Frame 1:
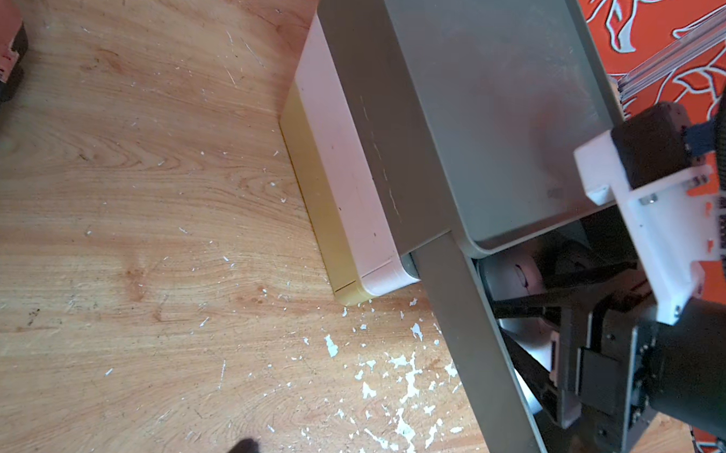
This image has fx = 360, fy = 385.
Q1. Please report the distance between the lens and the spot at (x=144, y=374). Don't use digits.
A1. Thirty centimetres.

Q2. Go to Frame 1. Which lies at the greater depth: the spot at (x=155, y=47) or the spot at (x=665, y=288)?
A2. The spot at (x=155, y=47).

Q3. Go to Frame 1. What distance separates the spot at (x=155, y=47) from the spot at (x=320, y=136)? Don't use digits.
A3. Nineteen centimetres.

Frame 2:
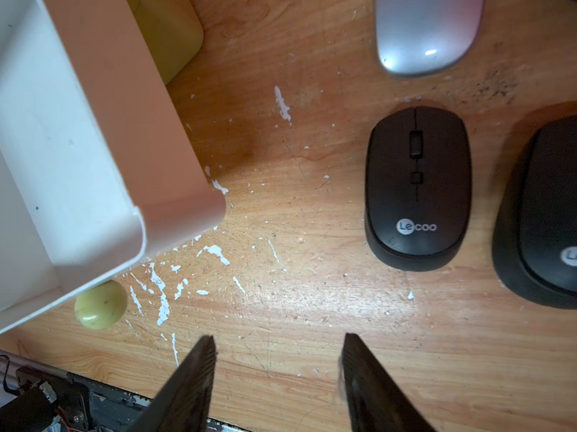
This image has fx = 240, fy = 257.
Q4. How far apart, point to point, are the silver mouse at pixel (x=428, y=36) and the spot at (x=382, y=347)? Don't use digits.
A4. Twenty centimetres.

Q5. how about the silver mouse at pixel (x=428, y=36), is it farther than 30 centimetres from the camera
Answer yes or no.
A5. No.

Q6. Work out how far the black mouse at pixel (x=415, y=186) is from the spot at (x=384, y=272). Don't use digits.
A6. Seven centimetres.

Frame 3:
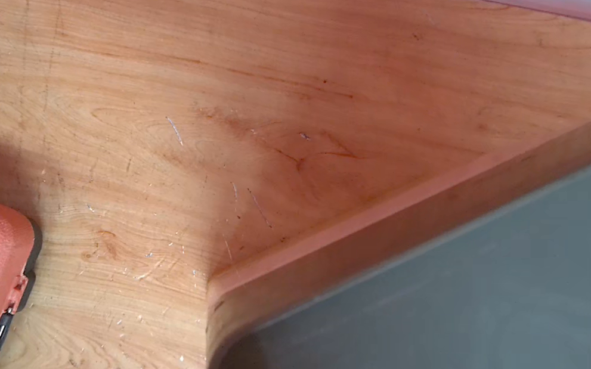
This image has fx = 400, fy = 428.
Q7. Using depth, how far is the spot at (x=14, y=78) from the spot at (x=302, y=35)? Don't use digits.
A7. Twenty-three centimetres.

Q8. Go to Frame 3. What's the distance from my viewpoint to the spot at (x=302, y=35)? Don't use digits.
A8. Thirty-four centimetres.

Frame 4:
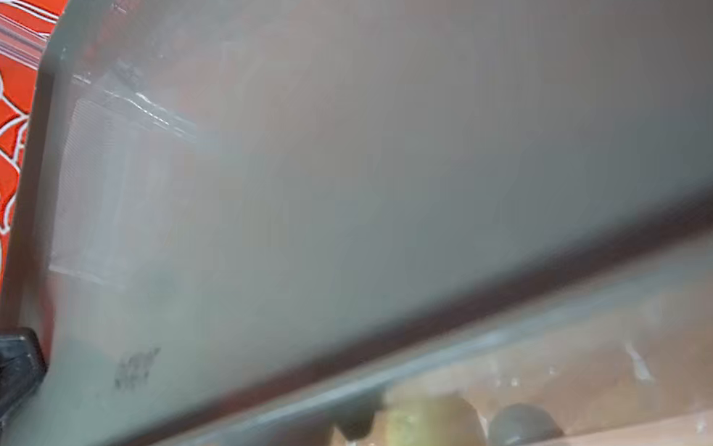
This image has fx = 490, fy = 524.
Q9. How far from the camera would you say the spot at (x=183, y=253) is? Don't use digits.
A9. Eleven centimetres.

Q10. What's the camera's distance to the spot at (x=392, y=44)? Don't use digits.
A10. Eight centimetres.

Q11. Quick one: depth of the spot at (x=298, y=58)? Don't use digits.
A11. Ten centimetres.

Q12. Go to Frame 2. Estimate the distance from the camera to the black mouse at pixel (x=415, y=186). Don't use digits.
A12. Fifteen centimetres.

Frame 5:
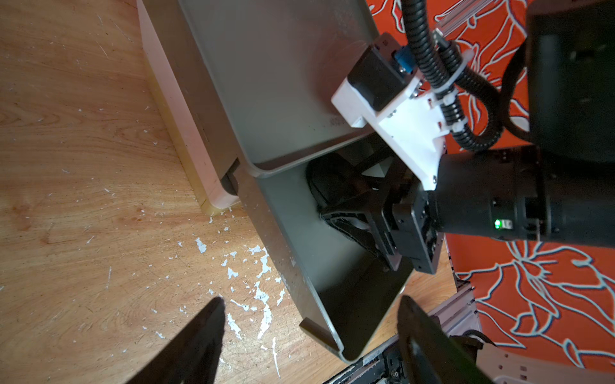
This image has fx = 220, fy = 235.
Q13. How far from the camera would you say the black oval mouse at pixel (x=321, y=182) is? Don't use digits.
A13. Twenty-two centimetres.

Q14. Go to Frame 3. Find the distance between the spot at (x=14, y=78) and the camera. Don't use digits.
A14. Twenty-eight centimetres.

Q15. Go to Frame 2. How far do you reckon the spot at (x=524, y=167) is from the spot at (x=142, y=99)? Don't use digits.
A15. Twenty-one centimetres.

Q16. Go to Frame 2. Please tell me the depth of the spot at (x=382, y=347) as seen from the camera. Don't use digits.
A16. Nineteen centimetres.

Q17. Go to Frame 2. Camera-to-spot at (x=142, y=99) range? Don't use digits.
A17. Twelve centimetres.

